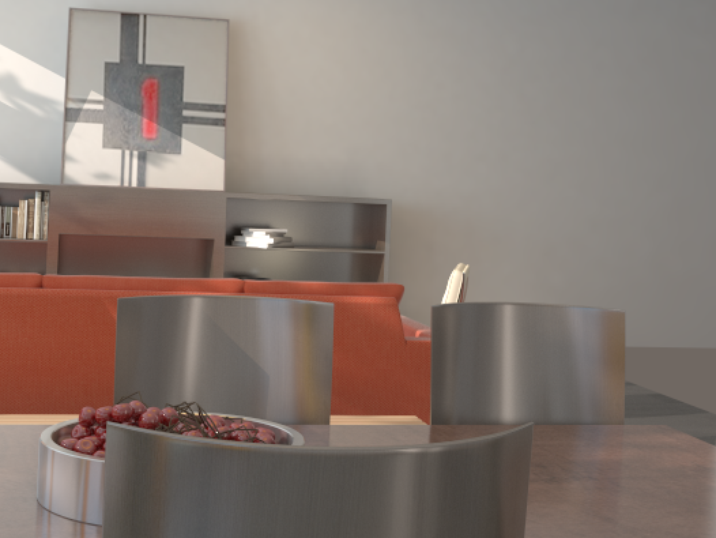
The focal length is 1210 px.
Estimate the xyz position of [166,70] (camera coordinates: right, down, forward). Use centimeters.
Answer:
(-145, -151, 907)

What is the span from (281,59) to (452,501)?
8.46 meters

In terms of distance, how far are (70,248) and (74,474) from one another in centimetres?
696

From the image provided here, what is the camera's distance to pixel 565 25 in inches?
392

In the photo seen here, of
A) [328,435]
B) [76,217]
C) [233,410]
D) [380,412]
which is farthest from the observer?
[76,217]

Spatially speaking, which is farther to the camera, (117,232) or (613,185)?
(613,185)

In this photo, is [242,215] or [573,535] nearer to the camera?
[573,535]

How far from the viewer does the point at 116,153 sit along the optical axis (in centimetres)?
892

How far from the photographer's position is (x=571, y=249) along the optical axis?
33.2 ft

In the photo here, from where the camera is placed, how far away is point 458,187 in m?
9.87

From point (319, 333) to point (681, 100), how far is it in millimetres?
8214

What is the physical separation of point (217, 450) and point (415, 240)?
864cm

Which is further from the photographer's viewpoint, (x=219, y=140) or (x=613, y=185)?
(x=613, y=185)

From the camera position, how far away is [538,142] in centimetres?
999

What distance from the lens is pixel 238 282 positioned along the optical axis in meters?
4.72

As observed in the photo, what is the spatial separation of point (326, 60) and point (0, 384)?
5.54 meters

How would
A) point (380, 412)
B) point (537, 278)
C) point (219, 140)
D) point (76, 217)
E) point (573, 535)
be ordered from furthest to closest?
point (537, 278) > point (219, 140) > point (76, 217) > point (380, 412) > point (573, 535)

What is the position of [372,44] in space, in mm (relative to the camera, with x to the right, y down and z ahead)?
(115, -1808, 9620)

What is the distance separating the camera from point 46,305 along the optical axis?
4.49 meters

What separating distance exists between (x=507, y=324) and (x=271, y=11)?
22.8ft

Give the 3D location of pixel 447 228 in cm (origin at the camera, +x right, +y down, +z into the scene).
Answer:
(73, -34, 987)

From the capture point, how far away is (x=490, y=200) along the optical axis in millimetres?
9932

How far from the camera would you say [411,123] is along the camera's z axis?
9739 mm
